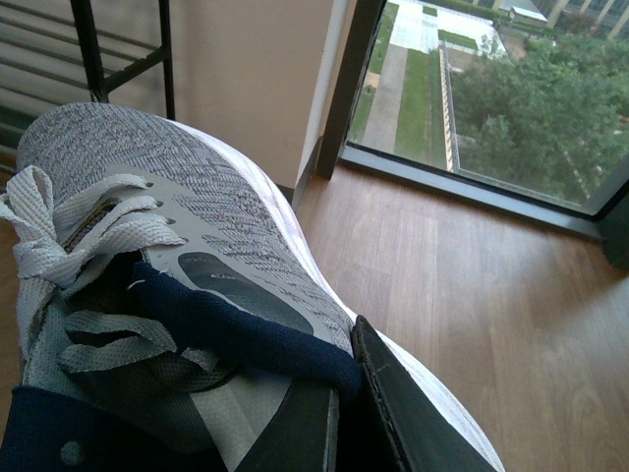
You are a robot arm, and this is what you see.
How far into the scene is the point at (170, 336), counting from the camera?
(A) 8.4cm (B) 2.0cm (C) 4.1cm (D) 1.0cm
(A) 8.4cm

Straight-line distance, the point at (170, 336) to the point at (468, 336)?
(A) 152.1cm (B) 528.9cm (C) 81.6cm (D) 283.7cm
(C) 81.6cm

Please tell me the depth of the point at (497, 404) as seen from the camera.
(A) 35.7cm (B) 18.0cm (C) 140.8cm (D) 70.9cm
(D) 70.9cm

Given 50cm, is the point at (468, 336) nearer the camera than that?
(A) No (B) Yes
(A) No

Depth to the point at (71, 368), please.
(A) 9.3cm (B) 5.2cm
(A) 9.3cm

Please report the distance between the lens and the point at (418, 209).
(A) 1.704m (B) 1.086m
(B) 1.086m

